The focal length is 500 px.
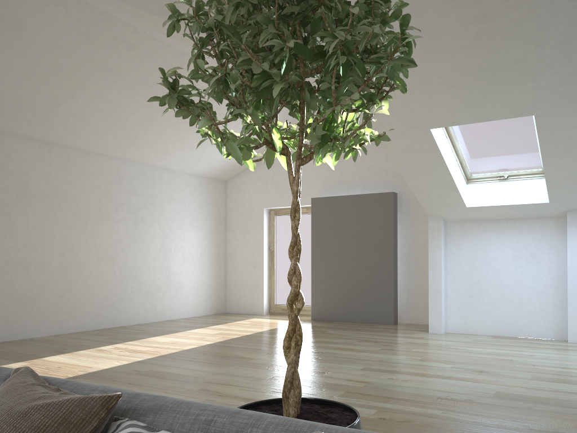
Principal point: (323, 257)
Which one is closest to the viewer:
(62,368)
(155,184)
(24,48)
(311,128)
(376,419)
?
(311,128)

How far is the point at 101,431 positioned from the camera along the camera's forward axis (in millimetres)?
1228

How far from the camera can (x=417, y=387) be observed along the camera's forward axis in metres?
4.13

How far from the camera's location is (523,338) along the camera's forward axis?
6.84 m

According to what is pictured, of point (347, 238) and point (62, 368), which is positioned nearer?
point (62, 368)

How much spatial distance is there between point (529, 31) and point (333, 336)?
446 centimetres

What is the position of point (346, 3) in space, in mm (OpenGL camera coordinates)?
(72, 778, -1527)

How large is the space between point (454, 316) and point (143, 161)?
575cm

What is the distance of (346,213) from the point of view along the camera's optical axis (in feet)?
29.1

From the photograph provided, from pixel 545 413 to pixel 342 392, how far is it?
57.9 inches

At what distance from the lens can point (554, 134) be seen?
5.15 meters

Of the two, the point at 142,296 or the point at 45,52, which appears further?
the point at 142,296

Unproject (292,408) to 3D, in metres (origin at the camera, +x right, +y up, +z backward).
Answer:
(-0.09, -0.46, -1.52)

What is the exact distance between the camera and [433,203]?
7.00 m

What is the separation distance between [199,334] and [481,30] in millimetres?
5377

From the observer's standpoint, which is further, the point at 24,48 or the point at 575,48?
the point at 24,48

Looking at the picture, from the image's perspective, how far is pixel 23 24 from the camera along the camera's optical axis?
16.7 feet

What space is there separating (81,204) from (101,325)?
6.25ft

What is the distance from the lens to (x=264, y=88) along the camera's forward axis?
1.30 m

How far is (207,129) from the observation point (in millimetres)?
1517

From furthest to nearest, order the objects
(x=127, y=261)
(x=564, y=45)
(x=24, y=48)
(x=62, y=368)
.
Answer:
(x=127, y=261)
(x=24, y=48)
(x=62, y=368)
(x=564, y=45)

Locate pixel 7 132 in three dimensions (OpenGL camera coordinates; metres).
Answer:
(-4.20, 1.66, -6.65)

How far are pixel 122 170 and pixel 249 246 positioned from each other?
2954 millimetres
